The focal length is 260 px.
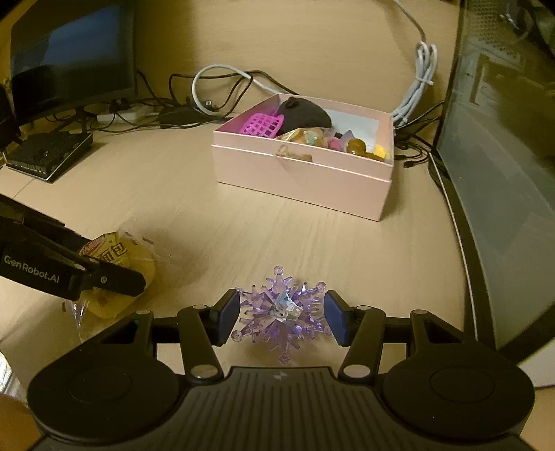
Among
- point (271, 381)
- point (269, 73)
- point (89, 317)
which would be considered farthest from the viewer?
point (269, 73)

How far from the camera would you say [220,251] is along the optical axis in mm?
217

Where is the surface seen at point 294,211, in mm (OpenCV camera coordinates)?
(12, -30, 259)

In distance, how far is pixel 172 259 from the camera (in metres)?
0.210

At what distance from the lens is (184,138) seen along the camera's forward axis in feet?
1.318

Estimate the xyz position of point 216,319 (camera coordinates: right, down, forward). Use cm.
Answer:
(-2.6, 3.2, 9.7)

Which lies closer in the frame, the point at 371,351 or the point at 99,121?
the point at 371,351

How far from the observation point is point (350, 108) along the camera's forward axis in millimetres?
349

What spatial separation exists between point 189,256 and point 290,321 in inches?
4.42

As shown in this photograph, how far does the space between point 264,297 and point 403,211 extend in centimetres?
19.5

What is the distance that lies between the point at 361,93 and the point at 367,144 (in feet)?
0.341

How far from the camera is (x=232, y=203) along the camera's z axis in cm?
26.7

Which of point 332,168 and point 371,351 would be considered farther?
point 332,168

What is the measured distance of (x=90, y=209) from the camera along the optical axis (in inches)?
10.29

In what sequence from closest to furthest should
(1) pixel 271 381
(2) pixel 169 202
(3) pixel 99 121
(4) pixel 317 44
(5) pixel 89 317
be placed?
(1) pixel 271 381 → (5) pixel 89 317 → (2) pixel 169 202 → (4) pixel 317 44 → (3) pixel 99 121

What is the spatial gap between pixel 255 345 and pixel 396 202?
22.5cm

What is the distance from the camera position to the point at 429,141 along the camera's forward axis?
0.383 meters

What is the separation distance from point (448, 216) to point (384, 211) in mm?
88

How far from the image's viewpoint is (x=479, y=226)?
0.177m

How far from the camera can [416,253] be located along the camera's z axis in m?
0.219

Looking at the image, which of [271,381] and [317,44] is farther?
[317,44]

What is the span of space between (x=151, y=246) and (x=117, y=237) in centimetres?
5.5

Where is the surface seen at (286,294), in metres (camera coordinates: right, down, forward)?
(0.003, 0.033, 0.156)
